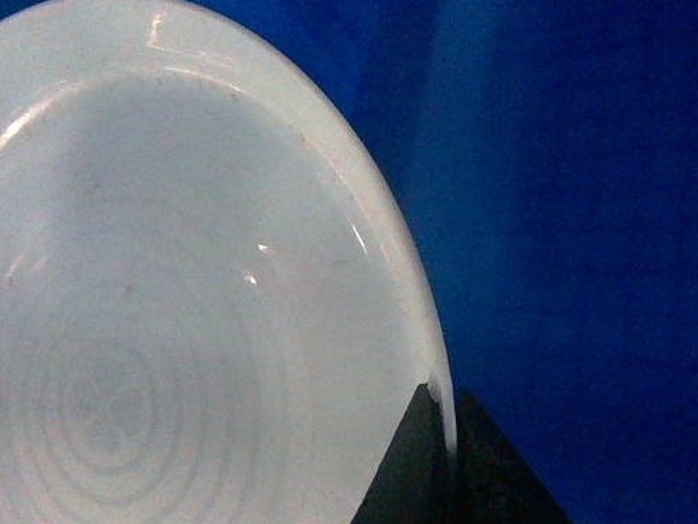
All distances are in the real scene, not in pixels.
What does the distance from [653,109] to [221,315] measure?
275 mm

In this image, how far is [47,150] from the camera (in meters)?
0.149

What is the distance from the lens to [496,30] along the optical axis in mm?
374

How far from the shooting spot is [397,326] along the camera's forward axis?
99mm

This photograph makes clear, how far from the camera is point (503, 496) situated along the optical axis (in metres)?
0.071

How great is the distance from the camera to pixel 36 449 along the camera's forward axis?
0.145 metres

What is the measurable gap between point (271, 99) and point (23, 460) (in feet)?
0.359

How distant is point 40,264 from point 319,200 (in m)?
0.081

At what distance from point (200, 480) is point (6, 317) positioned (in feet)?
0.231

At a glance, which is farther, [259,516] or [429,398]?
[259,516]

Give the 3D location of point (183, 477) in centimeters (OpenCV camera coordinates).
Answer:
(-3.6, 4.7, 12.6)

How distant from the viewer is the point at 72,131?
0.145m

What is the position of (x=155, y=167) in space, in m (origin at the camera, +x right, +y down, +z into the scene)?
(-0.045, -0.022, 0.135)

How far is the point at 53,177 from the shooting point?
5.82 inches

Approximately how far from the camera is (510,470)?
7.5 centimetres

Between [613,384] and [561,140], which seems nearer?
[613,384]

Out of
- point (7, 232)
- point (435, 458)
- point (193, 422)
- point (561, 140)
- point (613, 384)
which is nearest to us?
point (435, 458)

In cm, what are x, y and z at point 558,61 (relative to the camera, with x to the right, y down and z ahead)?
(12.8, -12.2, 34.0)

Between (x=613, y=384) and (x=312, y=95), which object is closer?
(x=312, y=95)

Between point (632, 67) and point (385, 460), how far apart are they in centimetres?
31.3

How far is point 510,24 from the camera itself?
36.9 centimetres

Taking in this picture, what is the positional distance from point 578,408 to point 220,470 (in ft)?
0.669

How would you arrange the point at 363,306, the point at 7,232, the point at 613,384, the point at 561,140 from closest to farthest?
the point at 363,306, the point at 7,232, the point at 613,384, the point at 561,140
